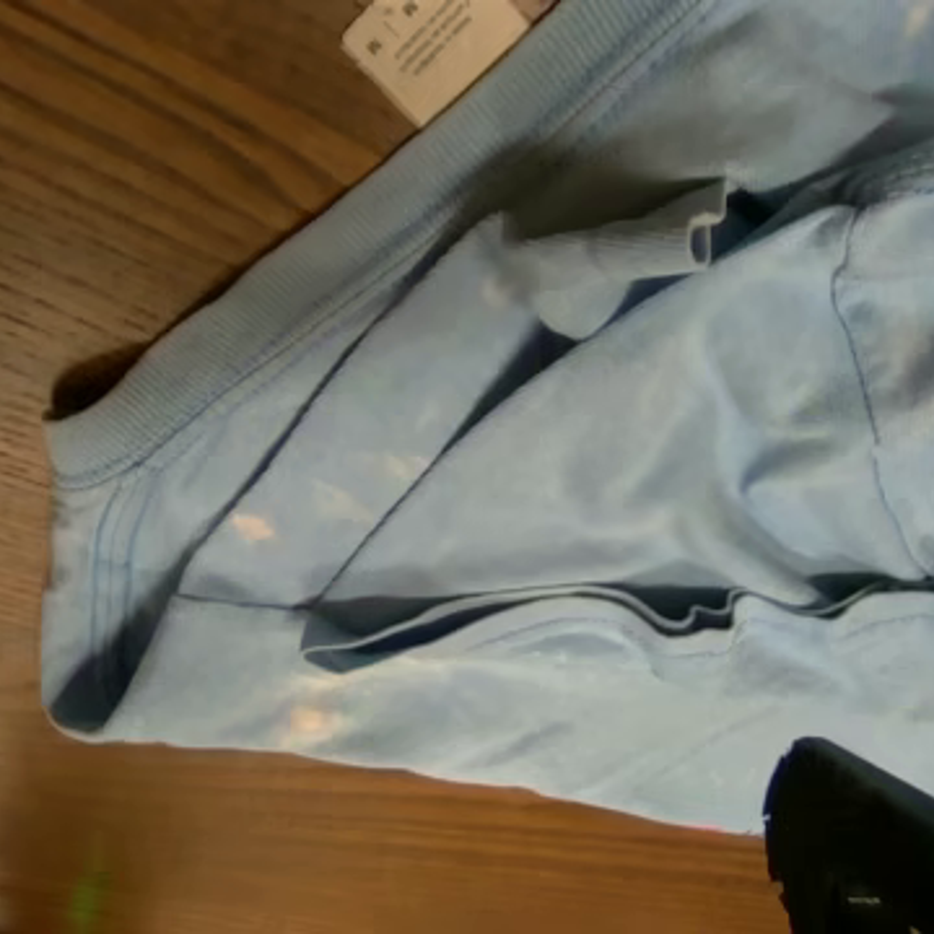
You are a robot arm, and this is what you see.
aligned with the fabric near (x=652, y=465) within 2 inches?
No.
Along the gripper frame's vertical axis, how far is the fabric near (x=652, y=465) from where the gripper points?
Down 0.8 inches.
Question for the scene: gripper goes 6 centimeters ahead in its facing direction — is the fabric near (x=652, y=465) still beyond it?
Yes.
